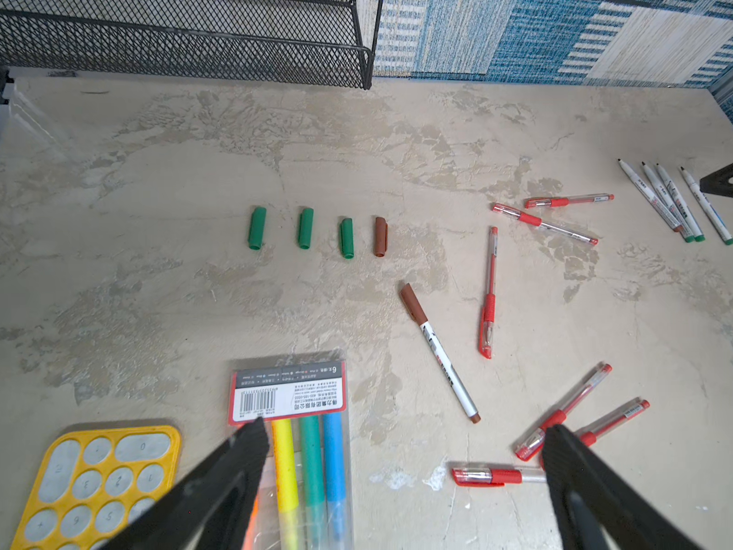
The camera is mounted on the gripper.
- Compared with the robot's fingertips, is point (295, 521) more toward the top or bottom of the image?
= bottom
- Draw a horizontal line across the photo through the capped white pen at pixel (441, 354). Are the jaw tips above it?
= no
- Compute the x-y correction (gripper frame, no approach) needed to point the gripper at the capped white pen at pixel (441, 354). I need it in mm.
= 34 right, 121 down
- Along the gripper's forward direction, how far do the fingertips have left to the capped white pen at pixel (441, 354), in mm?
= 172
